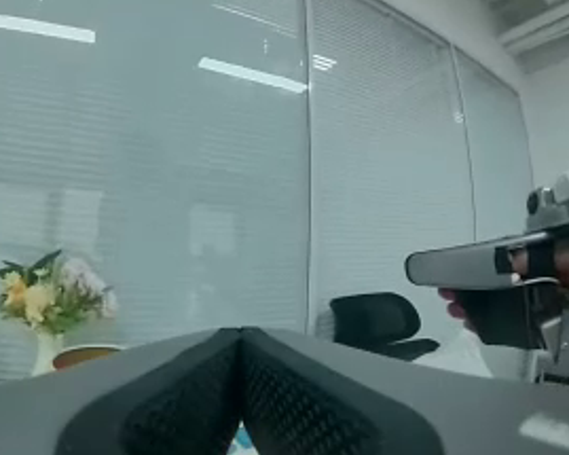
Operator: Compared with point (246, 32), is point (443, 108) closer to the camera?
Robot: no
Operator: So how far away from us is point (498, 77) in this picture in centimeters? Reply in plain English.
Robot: The estimated depth of point (498, 77) from the camera is 201.6 centimetres.
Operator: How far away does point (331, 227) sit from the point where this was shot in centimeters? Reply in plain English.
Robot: The depth of point (331, 227) is 109.2 centimetres.
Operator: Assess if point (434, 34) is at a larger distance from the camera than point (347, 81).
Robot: yes
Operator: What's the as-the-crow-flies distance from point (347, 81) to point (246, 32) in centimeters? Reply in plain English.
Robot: A straight line from point (347, 81) to point (246, 32) would be 45.6 centimetres long.
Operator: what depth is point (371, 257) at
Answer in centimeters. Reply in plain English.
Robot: The camera is separated from point (371, 257) by 118.5 centimetres.
